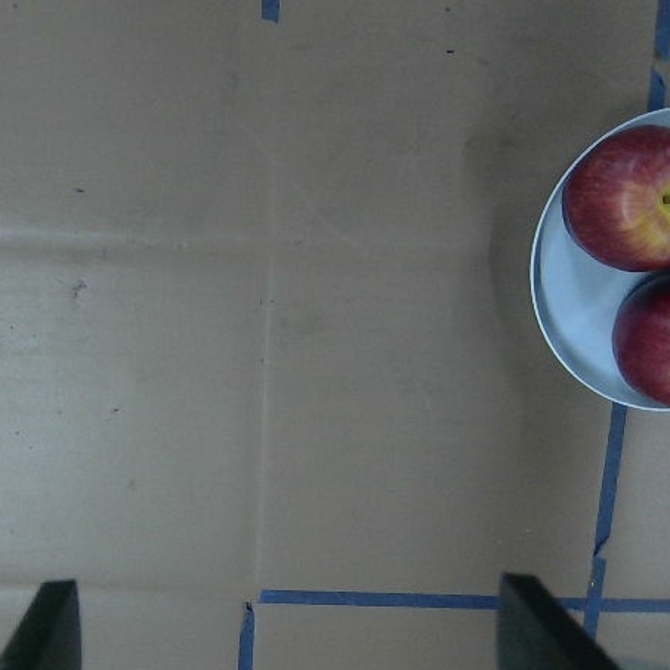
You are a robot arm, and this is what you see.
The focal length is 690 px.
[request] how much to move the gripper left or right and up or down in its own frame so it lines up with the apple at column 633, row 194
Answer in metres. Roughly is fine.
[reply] 0.19 m right / 0.11 m up
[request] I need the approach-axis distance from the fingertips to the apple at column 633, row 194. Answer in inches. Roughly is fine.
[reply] 8 in
